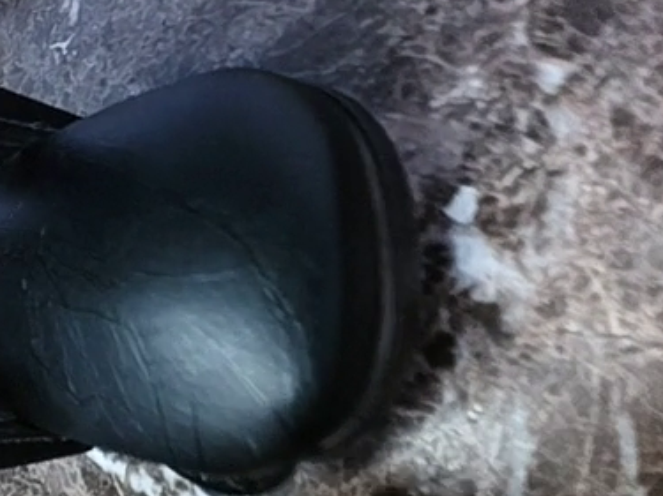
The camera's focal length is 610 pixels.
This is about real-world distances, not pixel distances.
- the point at (x=76, y=177) / the point at (x=250, y=30) distance: 2.1 inches
- lens-to-point at (x=250, y=30) distance: 5.0 inches
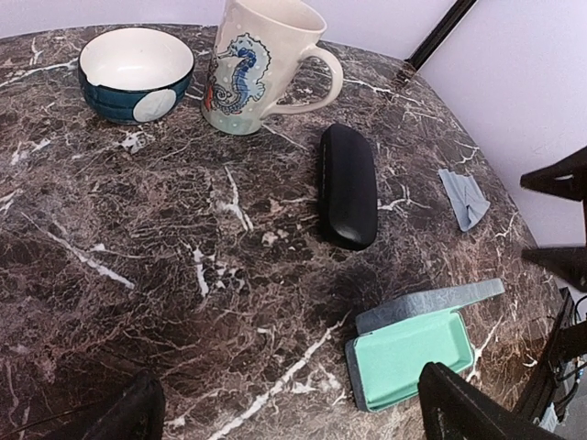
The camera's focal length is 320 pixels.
- the point at (x=134, y=74) / the point at (x=138, y=53) distance: 0.9 inches
- lens-to-point at (x=134, y=74) distance: 10.8 inches
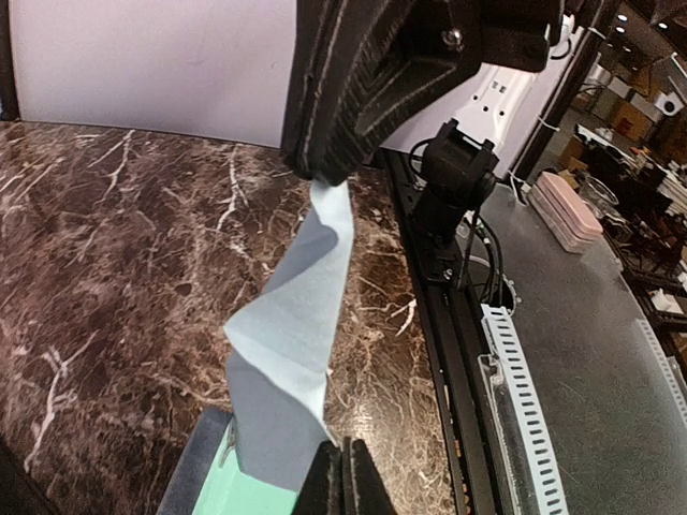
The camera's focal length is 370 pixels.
- the point at (x=303, y=247) / the point at (x=466, y=62) distance: 3.2 inches
- lens-to-point at (x=466, y=62) distance: 4.2 inches
